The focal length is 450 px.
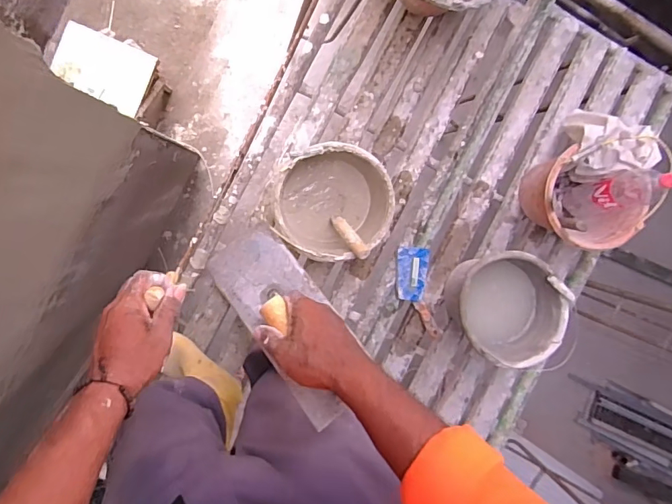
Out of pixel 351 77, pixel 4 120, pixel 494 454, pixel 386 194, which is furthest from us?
pixel 351 77

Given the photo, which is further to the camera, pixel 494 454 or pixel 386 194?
pixel 386 194

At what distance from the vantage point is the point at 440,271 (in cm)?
133.2

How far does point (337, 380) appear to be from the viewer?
1.417 feet

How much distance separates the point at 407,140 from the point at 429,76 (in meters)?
0.19

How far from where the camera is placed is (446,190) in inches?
51.42

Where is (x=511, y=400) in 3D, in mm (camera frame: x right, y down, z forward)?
(497, 416, 1416)

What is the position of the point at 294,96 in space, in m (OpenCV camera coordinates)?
(-0.111, -0.419, 1.170)

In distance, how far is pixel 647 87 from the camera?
4.615ft

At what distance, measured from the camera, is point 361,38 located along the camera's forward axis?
1.17 meters

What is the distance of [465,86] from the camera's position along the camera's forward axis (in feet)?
4.18

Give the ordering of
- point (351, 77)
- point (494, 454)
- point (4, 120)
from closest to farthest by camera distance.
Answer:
point (494, 454) < point (4, 120) < point (351, 77)

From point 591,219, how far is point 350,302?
658 millimetres

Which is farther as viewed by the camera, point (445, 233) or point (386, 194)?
point (445, 233)

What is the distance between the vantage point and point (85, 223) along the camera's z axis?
1.06m

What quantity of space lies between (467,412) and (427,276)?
0.40 meters

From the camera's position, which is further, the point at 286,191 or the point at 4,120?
the point at 286,191

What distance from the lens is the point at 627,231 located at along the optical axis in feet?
3.97

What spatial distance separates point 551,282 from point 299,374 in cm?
91.3

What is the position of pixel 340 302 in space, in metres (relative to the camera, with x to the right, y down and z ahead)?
(0.007, 0.133, 1.269)

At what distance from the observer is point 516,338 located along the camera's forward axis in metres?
1.27

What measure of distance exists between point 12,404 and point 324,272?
0.91m

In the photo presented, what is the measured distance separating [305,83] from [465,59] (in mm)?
466
